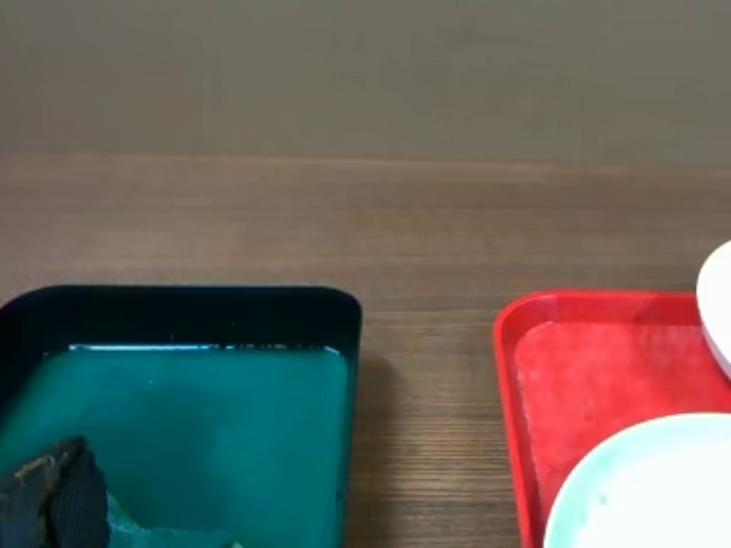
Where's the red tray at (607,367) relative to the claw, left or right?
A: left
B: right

B

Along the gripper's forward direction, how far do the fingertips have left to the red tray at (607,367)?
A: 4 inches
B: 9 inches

B

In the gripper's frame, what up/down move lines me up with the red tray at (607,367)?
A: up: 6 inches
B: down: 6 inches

B

